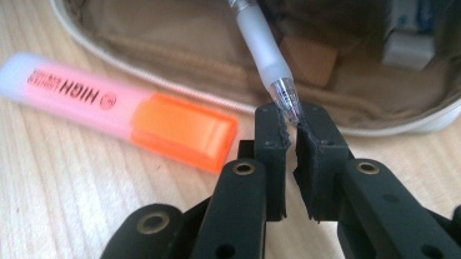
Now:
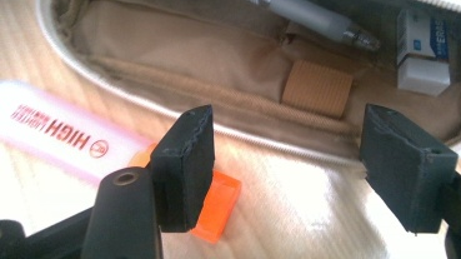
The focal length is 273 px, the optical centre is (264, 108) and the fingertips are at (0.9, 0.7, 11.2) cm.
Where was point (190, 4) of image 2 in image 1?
out of view
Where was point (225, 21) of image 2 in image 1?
[221, 2]
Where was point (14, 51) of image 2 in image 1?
[29, 29]
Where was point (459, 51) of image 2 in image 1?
[445, 28]
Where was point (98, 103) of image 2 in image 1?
[103, 74]
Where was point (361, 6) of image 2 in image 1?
out of view
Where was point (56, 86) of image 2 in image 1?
[66, 60]
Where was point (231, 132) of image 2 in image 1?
[223, 101]
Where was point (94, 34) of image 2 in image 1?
[100, 14]
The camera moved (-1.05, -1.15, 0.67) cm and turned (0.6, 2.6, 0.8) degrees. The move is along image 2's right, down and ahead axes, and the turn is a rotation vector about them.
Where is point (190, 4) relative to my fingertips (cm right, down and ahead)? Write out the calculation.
Match in image 1: out of view, so can't triangulate
Depth ~ 14.5 cm
Right of the camera = (x - centre x) * depth / focal length = (190 - 264) * 14.5 / 273 = -3.9 cm
Down from the camera = (y - centre y) * depth / focal length = (4 - 108) * 14.5 / 273 = -5.5 cm
From the fingertips = (right, down, depth) - fingertips = (-3.9, -5.5, 14.5) - (0.9, 0.7, 11.2) = (-4.8, -6.2, 3.3) cm
Would closing now pinch that exact spot? no
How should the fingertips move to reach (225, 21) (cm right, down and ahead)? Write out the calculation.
Match in image 1: (221, 2)
Lens distortion: small
Corrected for the turn = (221, 2) rotated by (-0.6, -2.6, -0.8) degrees = (207, 5)
Shift in x = 207 - 225 = -18 px
Pixels from centre = 207 - 264 = -57 px
Depth = (focal length * move right - pixels from centre * move ahead) / shift = (273 * (-1.05) - (-57) * 0.67) / (-18) = (-286.65 - (-38.19)) / (-18) = -248.46 / (-18) = 13.8 cm
Right of the camera = (x - centre x) * depth / focal length = (225 - 264) * 13.8 / 273 = -2.0 cm
Down from the camera = (y - centre y) * depth / focal length = (21 - 108) * 13.8 / 273 = -4.4 cm
From the fingertips = (right, down, depth) - fingertips = (-2.0, -4.4, 13.8) - (0.9, 0.7, 11.2) = (-2.9, -5.1, 2.6) cm
Would closing now pinch that exact spot? no
